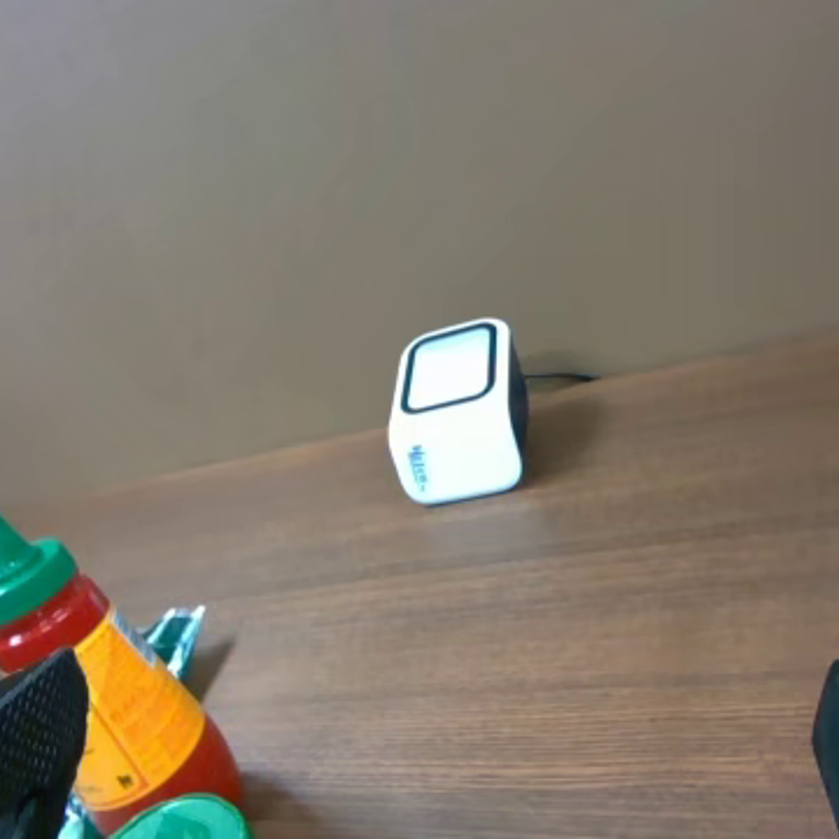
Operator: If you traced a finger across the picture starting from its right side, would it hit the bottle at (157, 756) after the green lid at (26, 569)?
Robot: No.
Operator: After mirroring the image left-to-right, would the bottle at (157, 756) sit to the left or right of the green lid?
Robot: Left.
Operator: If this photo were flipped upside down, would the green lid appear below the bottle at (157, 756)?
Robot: Yes.
